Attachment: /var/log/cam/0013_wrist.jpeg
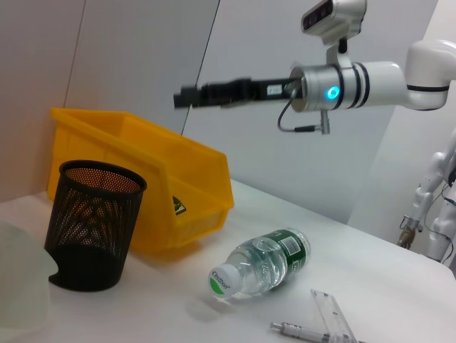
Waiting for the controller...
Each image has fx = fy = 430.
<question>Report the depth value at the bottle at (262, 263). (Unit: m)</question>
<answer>Approx. 0.474 metres</answer>
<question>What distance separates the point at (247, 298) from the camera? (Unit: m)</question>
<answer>Approx. 0.485 metres</answer>
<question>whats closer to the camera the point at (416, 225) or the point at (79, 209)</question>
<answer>The point at (79, 209)</answer>
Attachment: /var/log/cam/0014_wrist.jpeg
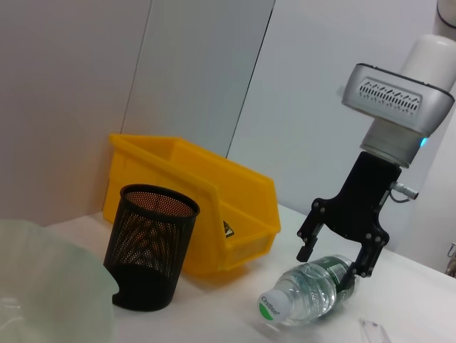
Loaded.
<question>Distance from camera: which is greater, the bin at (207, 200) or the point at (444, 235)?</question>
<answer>The point at (444, 235)</answer>
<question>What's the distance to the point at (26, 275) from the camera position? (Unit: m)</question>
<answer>Approx. 0.397 metres</answer>
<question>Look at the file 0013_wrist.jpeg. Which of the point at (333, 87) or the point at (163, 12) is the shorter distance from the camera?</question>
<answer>The point at (333, 87)</answer>
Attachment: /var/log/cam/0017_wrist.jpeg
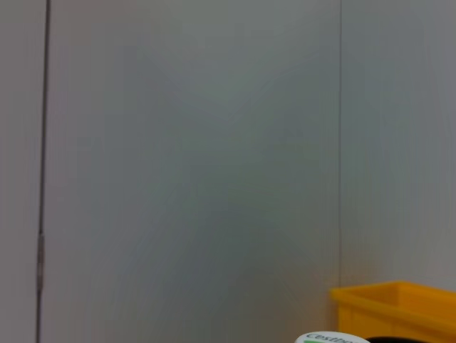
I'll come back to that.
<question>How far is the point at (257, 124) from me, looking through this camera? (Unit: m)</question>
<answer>Approx. 0.516 metres</answer>
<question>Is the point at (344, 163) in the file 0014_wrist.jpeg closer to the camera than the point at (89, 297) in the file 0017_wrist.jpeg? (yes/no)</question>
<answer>No</answer>
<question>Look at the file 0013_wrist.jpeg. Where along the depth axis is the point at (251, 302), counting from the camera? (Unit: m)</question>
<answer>Approx. 0.480 metres</answer>
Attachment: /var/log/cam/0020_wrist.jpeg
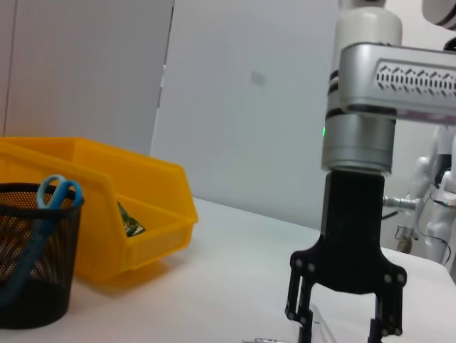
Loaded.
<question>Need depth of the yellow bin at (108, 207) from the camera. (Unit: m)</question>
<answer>Approx. 0.428 metres</answer>
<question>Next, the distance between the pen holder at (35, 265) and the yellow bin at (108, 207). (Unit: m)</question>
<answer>Approx. 0.090 metres</answer>
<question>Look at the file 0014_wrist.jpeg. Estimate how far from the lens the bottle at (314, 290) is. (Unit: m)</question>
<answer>Approx. 0.478 metres</answer>
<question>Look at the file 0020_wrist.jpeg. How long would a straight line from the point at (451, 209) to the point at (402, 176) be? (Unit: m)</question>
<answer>Approx. 0.734 metres</answer>
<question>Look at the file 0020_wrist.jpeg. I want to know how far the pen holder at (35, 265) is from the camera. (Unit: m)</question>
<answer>Approx. 0.359 metres</answer>
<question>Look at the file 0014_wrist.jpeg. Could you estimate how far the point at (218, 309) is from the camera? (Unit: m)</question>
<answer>Approx. 0.471 metres</answer>
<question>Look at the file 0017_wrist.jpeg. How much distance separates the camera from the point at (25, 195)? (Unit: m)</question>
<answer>Approx. 0.355 metres</answer>
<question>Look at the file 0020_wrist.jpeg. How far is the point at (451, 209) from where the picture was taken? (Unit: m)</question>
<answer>Approx. 1.648 metres</answer>
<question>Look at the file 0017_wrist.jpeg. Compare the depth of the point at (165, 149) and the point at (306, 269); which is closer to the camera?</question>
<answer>The point at (165, 149)</answer>
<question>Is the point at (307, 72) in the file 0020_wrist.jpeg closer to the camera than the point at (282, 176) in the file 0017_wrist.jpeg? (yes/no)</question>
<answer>No</answer>
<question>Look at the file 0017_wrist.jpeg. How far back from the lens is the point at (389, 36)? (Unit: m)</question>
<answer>Approx. 0.710 metres</answer>
